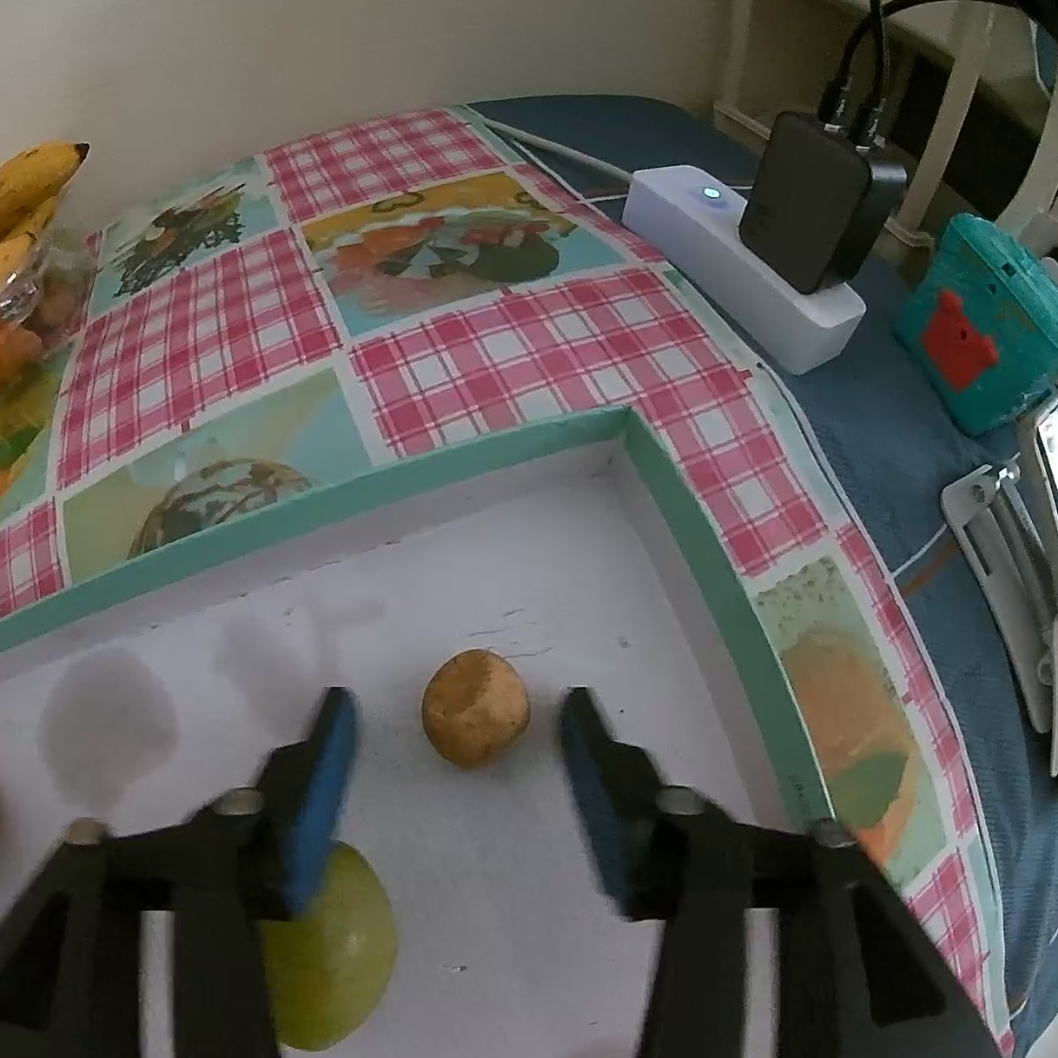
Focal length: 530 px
Judging by the image, how wide do you think the brown fruit at [476, 707] is? Answer: About 2.4 centimeters across.
Give the 3D distance separating the green fruit at [331, 950] and the brown fruit at [476, 707]. Answer: Just about 5.9 centimeters.
Which has the larger depth value, the brown fruit at [476, 707] or the green fruit at [331, 950]? Answer: The brown fruit is more distant.
